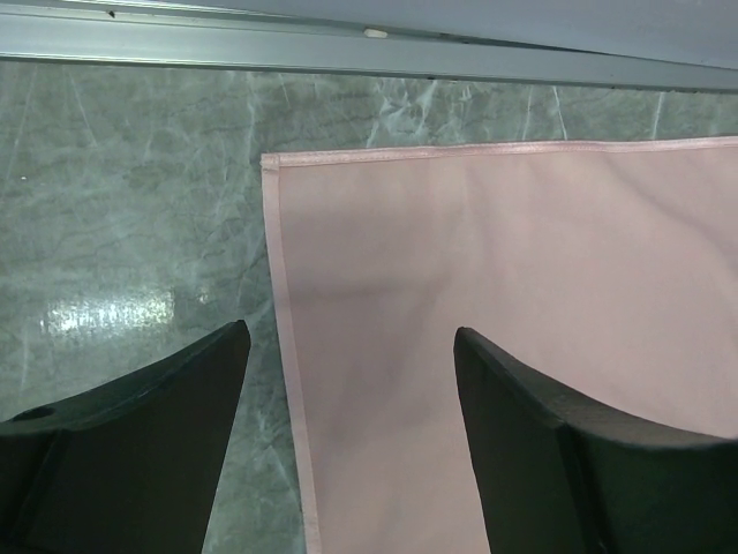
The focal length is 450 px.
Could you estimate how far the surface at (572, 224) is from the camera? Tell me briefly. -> About 295 millimetres from the camera.
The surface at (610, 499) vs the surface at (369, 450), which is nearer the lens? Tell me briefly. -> Looks like the surface at (610, 499).
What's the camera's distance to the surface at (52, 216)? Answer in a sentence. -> I'd estimate 211 millimetres.
